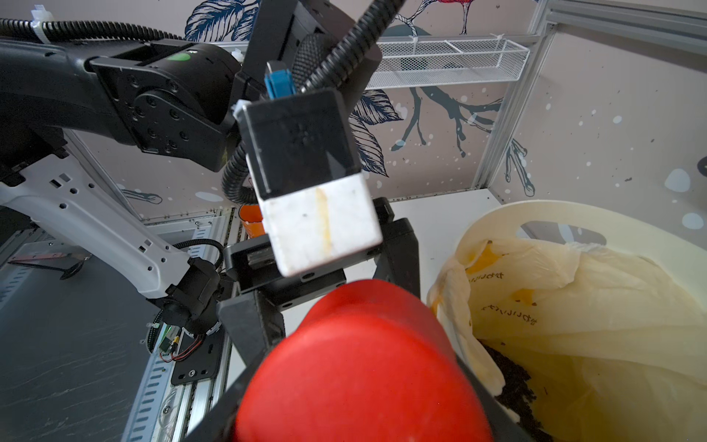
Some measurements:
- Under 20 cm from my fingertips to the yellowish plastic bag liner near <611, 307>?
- no
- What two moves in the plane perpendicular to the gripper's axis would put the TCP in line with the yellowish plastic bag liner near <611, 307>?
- 28.7 cm right, 11.9 cm down
